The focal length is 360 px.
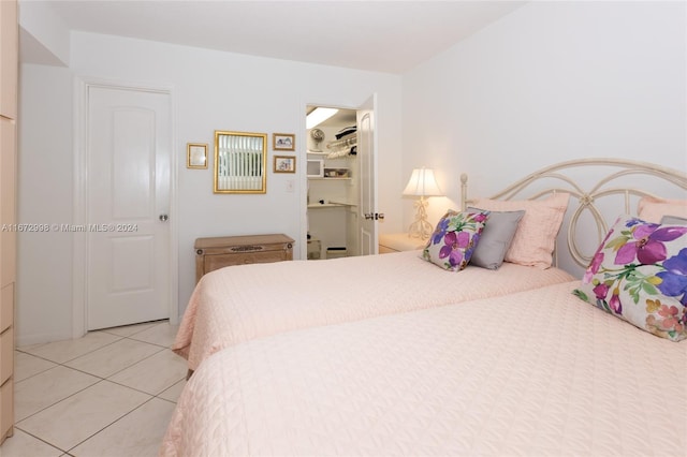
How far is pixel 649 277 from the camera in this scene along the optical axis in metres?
1.23

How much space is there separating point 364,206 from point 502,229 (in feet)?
5.77

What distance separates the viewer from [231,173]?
134 inches

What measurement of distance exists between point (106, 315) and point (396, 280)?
271 cm

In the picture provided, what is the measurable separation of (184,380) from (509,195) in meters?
2.54

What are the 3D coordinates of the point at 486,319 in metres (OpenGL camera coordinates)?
(0.50, -0.32, -1.25)

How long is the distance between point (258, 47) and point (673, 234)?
320 cm

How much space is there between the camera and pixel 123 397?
2053 mm

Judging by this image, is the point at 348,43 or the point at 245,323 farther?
the point at 348,43

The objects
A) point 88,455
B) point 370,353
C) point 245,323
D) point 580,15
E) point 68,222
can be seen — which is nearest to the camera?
point 370,353

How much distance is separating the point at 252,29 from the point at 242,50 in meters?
0.48

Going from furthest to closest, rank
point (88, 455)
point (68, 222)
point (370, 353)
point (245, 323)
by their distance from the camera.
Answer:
1. point (68, 222)
2. point (88, 455)
3. point (245, 323)
4. point (370, 353)

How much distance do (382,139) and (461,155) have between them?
1.08m

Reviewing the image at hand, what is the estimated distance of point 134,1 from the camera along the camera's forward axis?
7.98 feet

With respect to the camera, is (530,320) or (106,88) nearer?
(530,320)

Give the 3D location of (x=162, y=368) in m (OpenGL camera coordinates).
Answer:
(-1.22, -0.94, -2.40)

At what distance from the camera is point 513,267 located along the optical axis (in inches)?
78.8

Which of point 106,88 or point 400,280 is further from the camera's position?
point 106,88

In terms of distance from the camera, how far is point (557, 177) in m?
2.24

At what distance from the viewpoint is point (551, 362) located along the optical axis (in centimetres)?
96

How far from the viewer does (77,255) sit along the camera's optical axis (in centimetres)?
292

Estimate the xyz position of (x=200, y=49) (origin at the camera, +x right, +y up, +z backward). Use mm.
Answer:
(-1292, 1611, -3221)

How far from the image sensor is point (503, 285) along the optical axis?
173 cm
